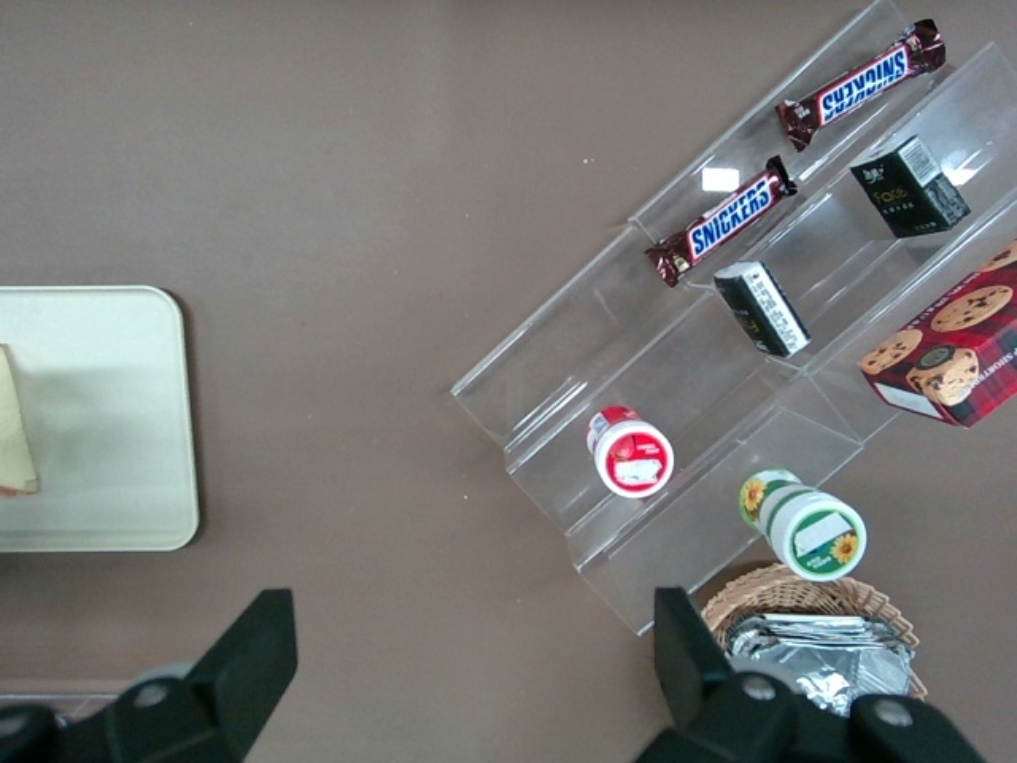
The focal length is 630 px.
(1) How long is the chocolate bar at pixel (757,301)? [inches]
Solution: about 3.0 inches
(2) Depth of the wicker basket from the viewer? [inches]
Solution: about 24.3 inches
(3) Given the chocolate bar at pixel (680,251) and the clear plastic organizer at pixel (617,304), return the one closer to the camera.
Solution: the chocolate bar
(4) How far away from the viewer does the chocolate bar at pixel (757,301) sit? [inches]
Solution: about 16.9 inches
